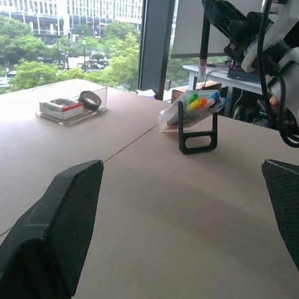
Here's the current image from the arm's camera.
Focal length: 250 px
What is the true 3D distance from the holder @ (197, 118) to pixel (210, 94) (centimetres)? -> They're about 6.5 centimetres apart.
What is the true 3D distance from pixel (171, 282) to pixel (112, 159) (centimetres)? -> They're about 22.6 centimetres apart.
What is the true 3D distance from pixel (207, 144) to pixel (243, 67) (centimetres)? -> They're about 20.4 centimetres apart.
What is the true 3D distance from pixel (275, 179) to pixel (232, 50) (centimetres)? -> They're about 24.0 centimetres apart.
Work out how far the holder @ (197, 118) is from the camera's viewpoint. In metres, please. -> Somewhere near 0.443 metres.
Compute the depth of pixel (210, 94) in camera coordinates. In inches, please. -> I'd estimate 15.3 inches.
